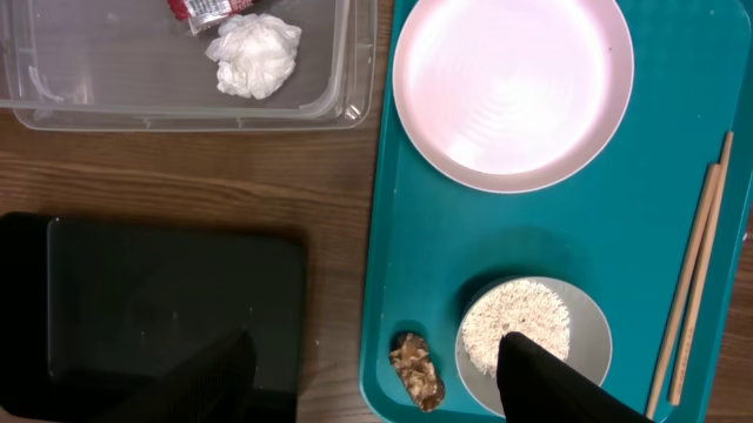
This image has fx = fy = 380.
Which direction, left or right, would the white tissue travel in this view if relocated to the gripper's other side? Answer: Right.
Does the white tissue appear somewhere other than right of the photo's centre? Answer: Yes.
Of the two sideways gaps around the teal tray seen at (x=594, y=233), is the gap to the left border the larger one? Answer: Yes.
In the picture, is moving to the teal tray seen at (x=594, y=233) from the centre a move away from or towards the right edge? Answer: Towards.
